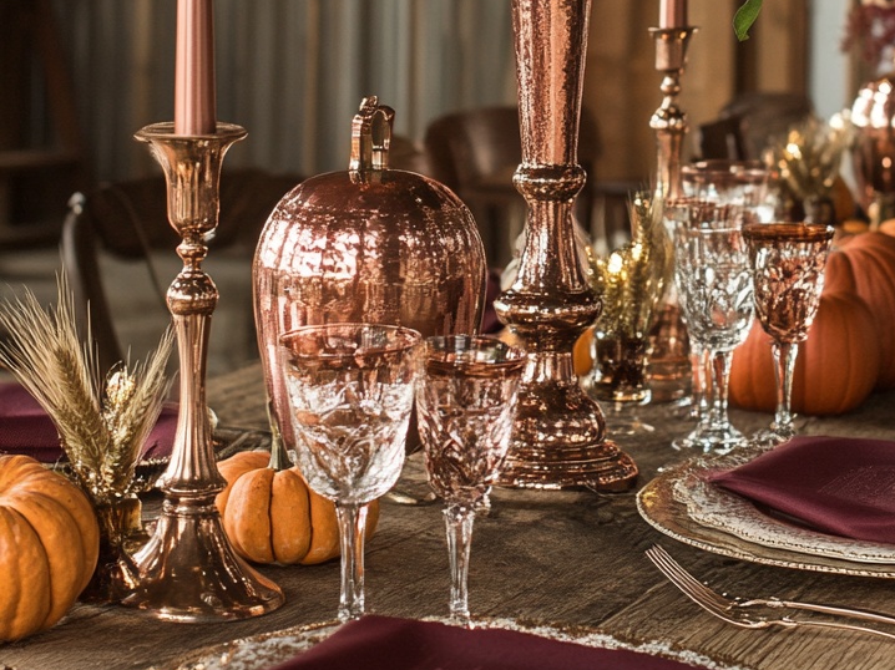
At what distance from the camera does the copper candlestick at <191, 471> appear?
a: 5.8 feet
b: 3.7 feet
a: 5.8 feet

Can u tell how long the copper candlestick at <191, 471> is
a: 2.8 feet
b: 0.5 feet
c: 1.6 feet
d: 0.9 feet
d: 0.9 feet

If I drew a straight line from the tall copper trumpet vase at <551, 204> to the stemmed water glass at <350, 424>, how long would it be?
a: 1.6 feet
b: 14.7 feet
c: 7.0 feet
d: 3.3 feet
a: 1.6 feet

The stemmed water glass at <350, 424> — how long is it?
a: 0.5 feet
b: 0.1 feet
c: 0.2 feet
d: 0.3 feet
a: 0.5 feet

